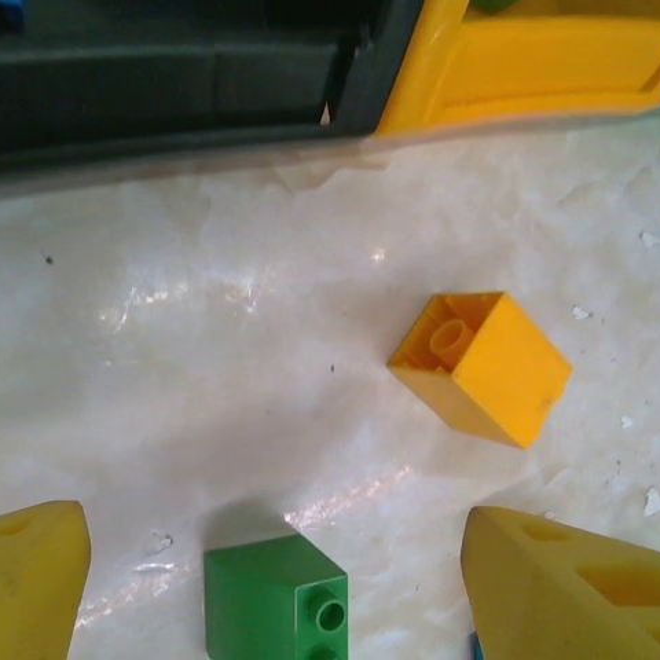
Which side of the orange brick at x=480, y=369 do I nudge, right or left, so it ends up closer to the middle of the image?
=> right
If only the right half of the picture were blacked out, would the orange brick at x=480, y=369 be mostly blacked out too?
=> yes
